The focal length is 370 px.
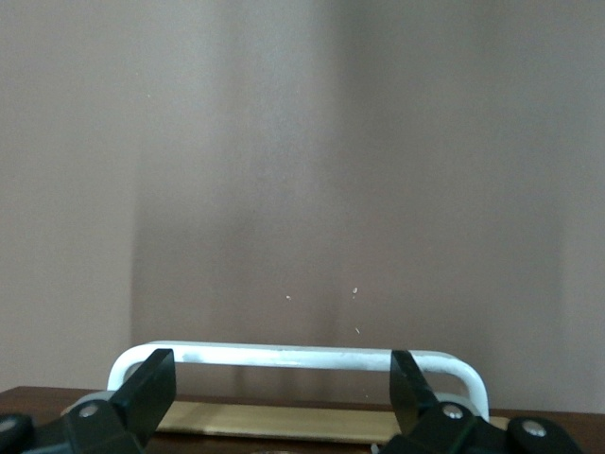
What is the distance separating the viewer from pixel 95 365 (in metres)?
0.32

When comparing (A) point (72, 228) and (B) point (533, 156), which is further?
(A) point (72, 228)

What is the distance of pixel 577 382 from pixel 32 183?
19.18 inches

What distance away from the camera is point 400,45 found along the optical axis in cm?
30.4

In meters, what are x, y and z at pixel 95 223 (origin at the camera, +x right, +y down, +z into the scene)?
(-0.184, -0.006, 0.318)

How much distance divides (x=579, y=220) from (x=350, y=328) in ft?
0.67

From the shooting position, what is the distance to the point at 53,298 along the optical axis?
0.32 metres

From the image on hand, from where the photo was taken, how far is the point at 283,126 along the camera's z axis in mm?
309

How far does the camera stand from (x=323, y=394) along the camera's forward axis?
30.1 cm

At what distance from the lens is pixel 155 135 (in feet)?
1.04

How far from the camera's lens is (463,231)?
0.30 m

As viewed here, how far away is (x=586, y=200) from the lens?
0.29 metres

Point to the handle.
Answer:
(292, 357)

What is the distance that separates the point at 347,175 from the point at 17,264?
300mm

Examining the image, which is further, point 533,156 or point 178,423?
point 533,156

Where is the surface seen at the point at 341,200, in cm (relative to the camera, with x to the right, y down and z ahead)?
(3.0, -2.5, 30.4)

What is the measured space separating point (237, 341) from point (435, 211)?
0.644 ft

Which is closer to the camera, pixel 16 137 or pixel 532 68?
pixel 532 68
